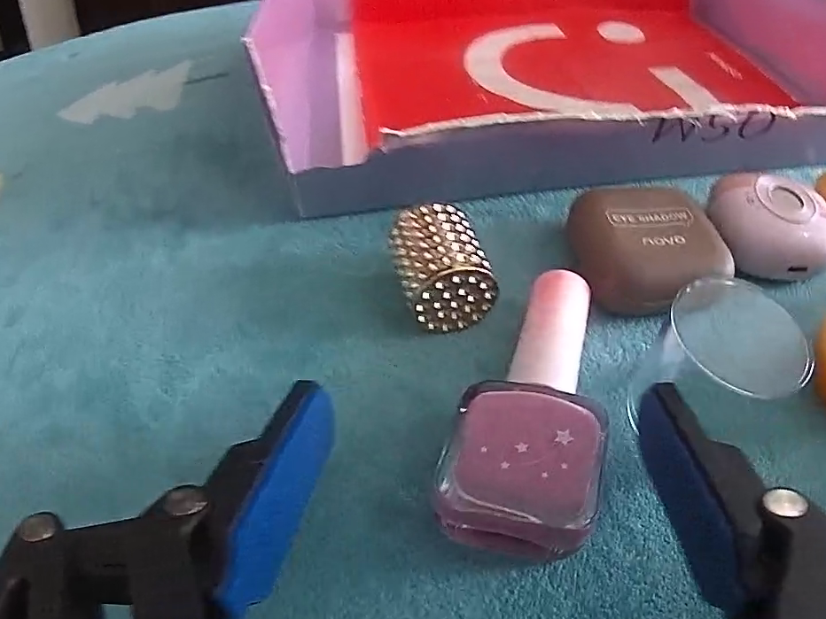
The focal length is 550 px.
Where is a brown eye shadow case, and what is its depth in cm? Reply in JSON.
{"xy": [646, 248], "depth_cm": 15.7}
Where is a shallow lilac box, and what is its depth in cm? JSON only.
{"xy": [309, 181], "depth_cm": 16.9}
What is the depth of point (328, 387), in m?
0.138
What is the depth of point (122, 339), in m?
0.143
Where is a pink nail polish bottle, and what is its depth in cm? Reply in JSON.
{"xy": [519, 465], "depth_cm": 10.4}
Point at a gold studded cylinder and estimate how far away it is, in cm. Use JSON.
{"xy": [444, 266], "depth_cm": 14.2}
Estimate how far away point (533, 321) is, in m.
0.140
